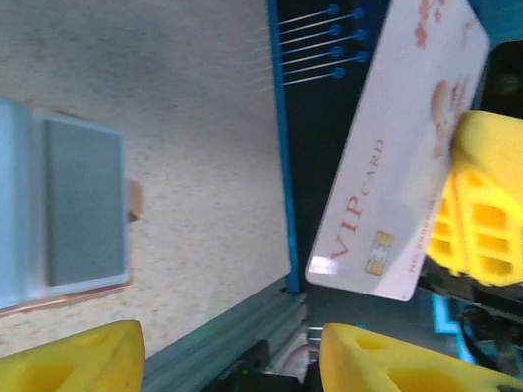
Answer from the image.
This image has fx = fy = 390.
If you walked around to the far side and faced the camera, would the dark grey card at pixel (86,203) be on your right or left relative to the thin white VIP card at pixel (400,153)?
right
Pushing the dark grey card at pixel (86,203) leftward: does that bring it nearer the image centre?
no
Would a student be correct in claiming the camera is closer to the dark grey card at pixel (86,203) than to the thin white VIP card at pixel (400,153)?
no
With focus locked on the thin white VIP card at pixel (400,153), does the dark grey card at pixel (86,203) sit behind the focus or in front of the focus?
behind the focus
